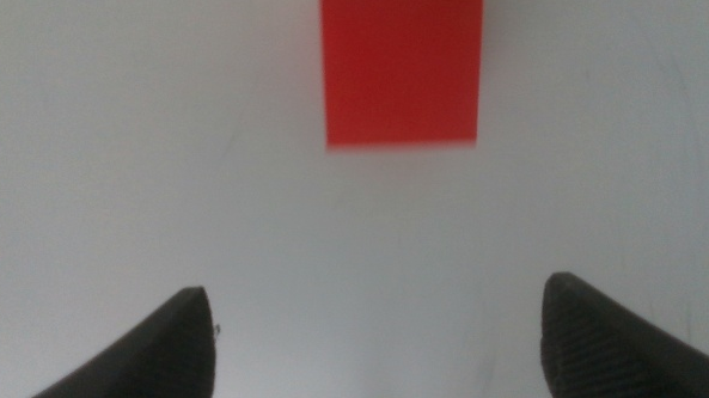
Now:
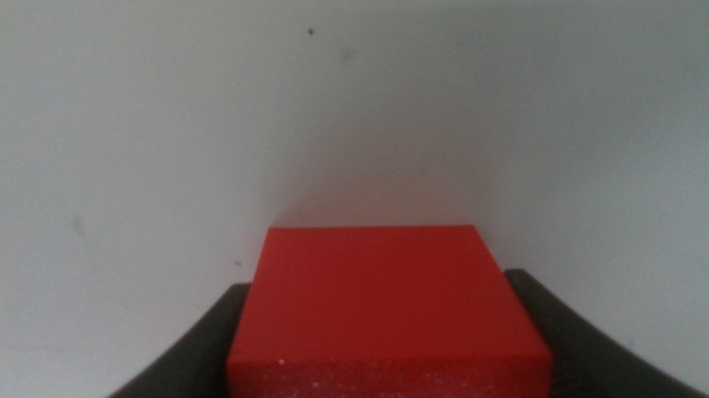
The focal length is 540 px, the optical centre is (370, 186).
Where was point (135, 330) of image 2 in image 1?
[271, 76]
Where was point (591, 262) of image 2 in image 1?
[553, 29]
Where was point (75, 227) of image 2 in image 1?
[239, 5]
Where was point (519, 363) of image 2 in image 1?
on the gripper
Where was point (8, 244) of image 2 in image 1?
[200, 17]
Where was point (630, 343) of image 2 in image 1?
[582, 88]
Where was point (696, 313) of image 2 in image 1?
[625, 67]
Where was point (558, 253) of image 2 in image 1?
[532, 23]
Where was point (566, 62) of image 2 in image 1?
out of view
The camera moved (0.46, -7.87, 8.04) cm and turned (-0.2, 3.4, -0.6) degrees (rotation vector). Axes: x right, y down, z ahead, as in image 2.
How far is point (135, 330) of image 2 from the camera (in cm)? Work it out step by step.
In image 1: (271, 76)
Lens distortion: small
With the camera's turn undone = (271, 76) rotated by (0.2, -3.4, 0.6) degrees = (239, 71)
Shift in y = 71 - 330 = -259 px
Pixels from centre = 71 - 186 = -115 px
Depth = (focal length * move down - pixels from centre * move ahead) / shift = (540 * (-7.87) - (-115) * 8.04) / (-259) = (-4249.8 - (-924.6)) / (-259) = -3325.2 / (-259) = 12.8 cm
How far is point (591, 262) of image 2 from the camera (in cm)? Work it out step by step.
In image 1: (553, 29)
Lens distortion: small
With the camera's turn undone = (553, 29) rotated by (0.2, -3.4, 0.6) degrees = (520, 32)
Shift in y = 32 - 262 = -230 px
Pixels from centre = 32 - 186 = -154 px
Depth = (focal length * move down - pixels from centre * move ahead) / shift = (540 * (-7.87) - (-154) * 8.04) / (-230) = (-4249.8 - (-1238.16)) / (-230) = -3011.64 / (-230) = 13.1 cm
